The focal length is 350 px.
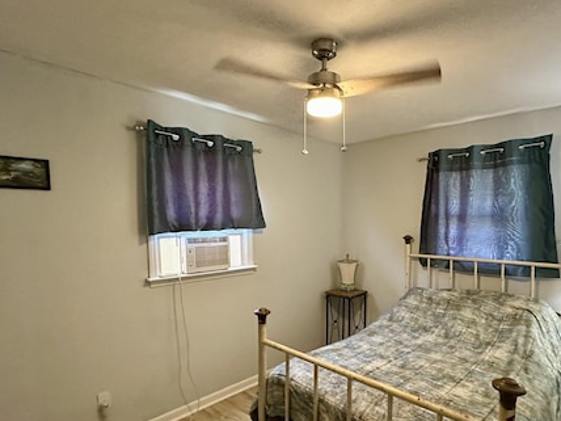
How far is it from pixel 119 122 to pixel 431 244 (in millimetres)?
2706

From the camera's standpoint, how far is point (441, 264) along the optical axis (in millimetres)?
3048

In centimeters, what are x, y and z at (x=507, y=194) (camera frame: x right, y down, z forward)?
(187, -12, 268)

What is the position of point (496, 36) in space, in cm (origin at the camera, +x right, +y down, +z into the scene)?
(104, -82, 165)

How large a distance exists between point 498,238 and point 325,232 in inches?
66.8

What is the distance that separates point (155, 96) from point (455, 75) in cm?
199

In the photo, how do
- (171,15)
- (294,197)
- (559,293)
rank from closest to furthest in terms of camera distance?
1. (171,15)
2. (559,293)
3. (294,197)

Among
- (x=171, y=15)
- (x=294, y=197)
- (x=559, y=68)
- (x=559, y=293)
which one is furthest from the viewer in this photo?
(x=294, y=197)

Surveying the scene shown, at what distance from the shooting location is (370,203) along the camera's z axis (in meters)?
3.73

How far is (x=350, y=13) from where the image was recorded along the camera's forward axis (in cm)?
154

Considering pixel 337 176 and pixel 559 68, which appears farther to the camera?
pixel 337 176

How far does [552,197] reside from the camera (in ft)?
8.19

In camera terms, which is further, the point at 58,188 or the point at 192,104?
the point at 192,104

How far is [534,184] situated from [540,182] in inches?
1.7

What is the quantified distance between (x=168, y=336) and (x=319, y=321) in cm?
171

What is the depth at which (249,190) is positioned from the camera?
3.00m

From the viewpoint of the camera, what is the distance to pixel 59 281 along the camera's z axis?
2.15m

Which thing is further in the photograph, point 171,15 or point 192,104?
point 192,104

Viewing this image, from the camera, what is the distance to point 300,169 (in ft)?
11.6

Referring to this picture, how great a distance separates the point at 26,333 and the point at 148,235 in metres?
0.86

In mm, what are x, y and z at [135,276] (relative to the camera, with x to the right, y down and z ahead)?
(-978, 467, 2449)

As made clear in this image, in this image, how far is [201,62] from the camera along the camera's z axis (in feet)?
6.81

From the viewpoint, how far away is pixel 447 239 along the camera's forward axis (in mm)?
3013
